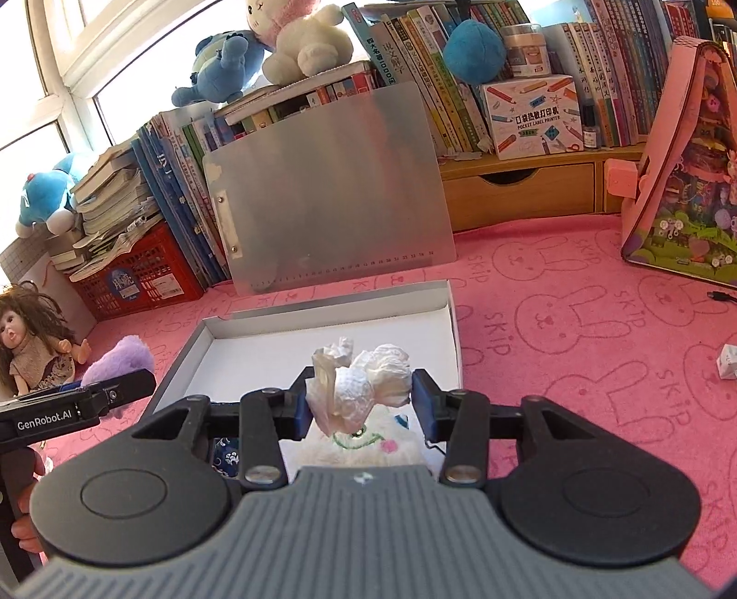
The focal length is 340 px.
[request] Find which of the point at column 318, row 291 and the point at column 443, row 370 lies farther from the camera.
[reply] the point at column 318, row 291
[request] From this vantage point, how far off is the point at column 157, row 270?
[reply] about 0.511m
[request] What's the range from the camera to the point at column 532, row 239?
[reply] about 0.375m
